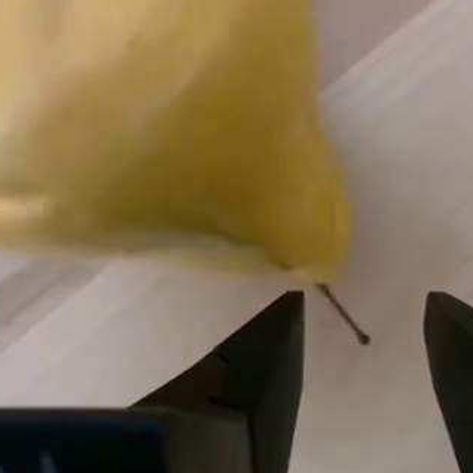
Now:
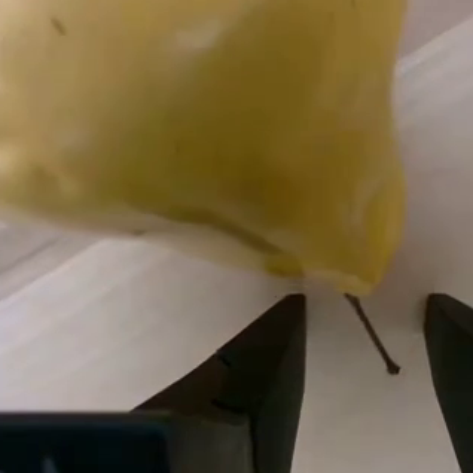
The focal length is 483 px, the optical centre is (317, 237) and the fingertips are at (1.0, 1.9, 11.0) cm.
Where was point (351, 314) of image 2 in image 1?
[323, 299]
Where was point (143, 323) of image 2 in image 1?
[147, 339]
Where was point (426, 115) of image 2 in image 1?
[361, 125]
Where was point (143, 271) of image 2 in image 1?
[145, 290]
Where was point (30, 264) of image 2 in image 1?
[47, 297]
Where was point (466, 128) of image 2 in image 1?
[396, 132]
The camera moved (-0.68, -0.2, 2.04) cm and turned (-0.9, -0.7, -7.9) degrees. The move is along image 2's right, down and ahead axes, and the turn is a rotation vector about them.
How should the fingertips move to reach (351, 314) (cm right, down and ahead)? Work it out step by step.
In image 1: (323, 299)
Lens distortion: small
With the camera's turn undone = (323, 299) rotated by (0.9, 0.7, 7.9) degrees = (321, 292)
Disparity in x = 321 − 351 = -30 px
Pixels from centre = 321 − 317 = 4 px
Depth = (focal length × move right − pixels from centre × move ahead) / disparity = (483 × (-0.68) − 4 × 2.04) / (-30) = (-328.44 − 8.16) / (-30) = -336.6 / (-30) = 11.2 cm
Right of the camera = (x − centre x) × depth / focal length = (351 − 317) × 11.2 / 483 = 0.8 cm
Down from the camera = (y − centre y) × depth / focal length = (314 − 237) × 11.2 / 483 = 1.8 cm
From the fingertips = (right, down, depth) − fingertips = (0.8, 1.8, 11.2) − (1.0, 1.9, 11.0) = (-0.2, -0.1, 0.2) cm
Between the fingers? yes
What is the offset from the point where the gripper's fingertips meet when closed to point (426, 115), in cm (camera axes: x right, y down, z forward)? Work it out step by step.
In image 1: (361, 125)
Lens distortion: small
With the camera's turn undone = (361, 125) rotated by (0.9, 0.7, 7.9) degrees = (383, 124)
Disparity in x = 383 − 426 = -43 px
Pixels from centre = 383 − 317 = 66 px
Depth = (focal length × move right − pixels from centre × move ahead) / disparity = (483 × (-0.68) − 66 × 2.04) / (-43) = (-328.44 − 134.64) / (-43) = -463.08 / (-43) = 10.8 cm
Right of the camera = (x − centre x) × depth / focal length = (426 − 317) × 10.8 / 483 = 2.4 cm
Down from the camera = (y − centre y) × depth / focal length = (115 − 237) × 10.8 / 483 = -2.7 cm
From the fingertips = (right, down, depth) − fingertips = (2.4, -2.7, 10.8) − (1.0, 1.9, 11.0) = (1.4, -4.6, -0.2) cm
Between the fingers? no
